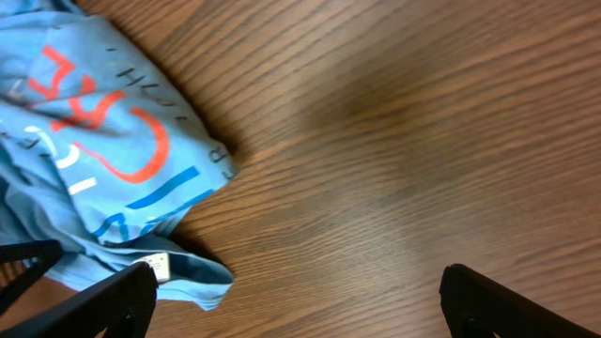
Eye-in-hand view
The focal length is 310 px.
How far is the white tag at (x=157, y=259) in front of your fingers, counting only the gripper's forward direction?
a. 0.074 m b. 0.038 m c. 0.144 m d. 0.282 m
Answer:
c.
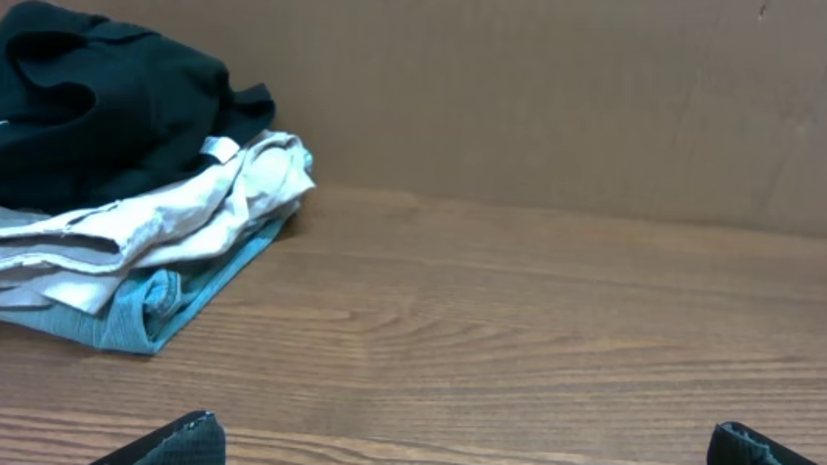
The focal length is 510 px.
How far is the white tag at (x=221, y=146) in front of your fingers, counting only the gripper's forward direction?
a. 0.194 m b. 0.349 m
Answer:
b.
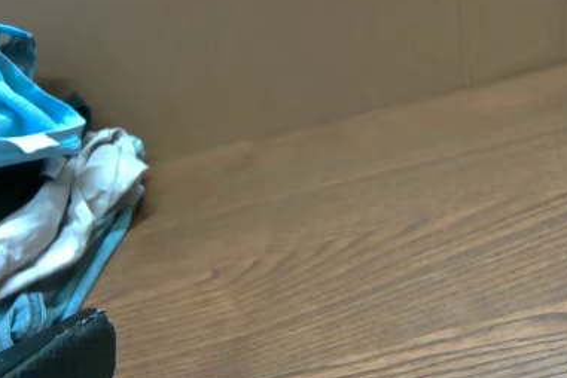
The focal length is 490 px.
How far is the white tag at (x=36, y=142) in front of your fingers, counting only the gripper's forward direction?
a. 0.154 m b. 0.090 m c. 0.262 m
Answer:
c.
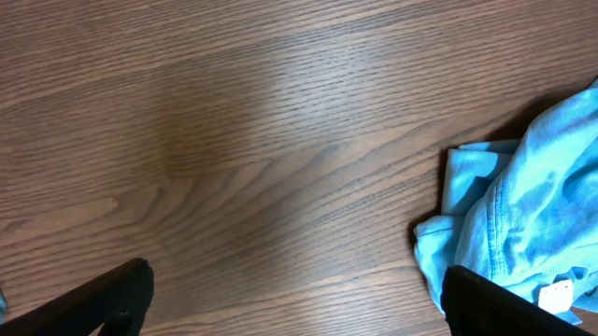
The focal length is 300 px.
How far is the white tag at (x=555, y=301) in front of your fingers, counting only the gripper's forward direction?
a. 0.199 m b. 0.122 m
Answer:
b.
